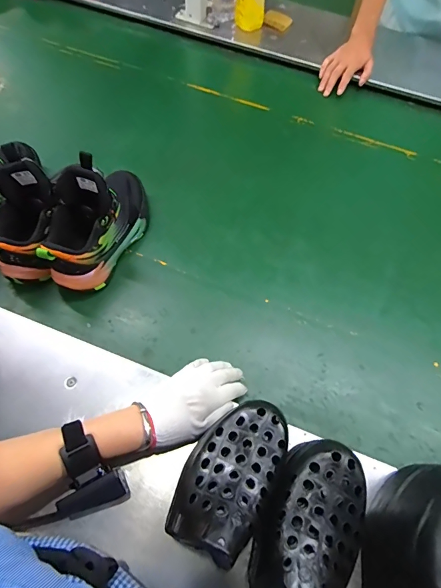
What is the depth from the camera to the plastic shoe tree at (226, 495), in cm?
35.0
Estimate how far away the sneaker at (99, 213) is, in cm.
57.3
